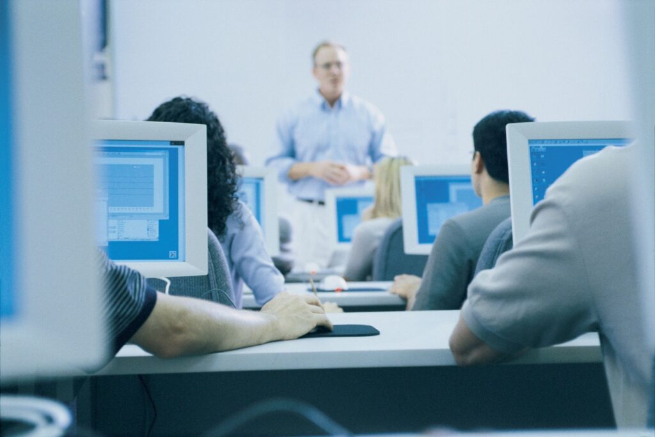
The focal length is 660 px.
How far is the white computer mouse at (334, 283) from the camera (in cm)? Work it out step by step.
Opposite edges: (318, 287), (348, 287)
Physical size ≈ 11.8 cm
Size in the image = 348 - 318 = 30 px
Distance = focal length × physical size / size in the image = 660 × 11.8 / 30 = 259.6 cm
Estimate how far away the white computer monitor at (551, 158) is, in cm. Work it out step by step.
Opposite edges: (506, 139), (630, 139)
Physical size ≈ 28.2 cm
Size in the image = 630 - 506 = 124 px
Distance = focal length × physical size / size in the image = 660 × 28.2 / 124 = 150.1 cm
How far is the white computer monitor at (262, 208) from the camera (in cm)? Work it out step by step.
Opposite edges: (264, 166), (270, 255)
Physical size ≈ 37.5 cm
Size in the image = √((270 - 264)² + (255 - 166)²) = 89 px
Distance = focal length × physical size / size in the image = 660 × 37.5 / 89 = 278.1 cm
